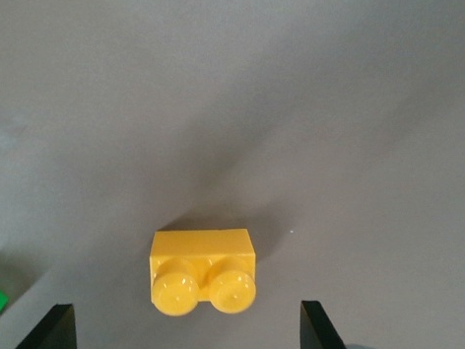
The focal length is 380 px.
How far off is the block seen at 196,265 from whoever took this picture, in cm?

About 22.5 centimeters

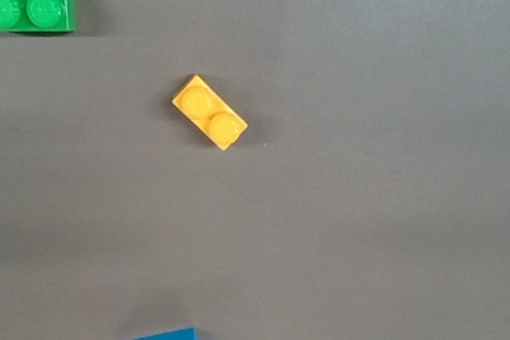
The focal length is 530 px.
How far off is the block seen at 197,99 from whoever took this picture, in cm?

About 44.7 centimeters

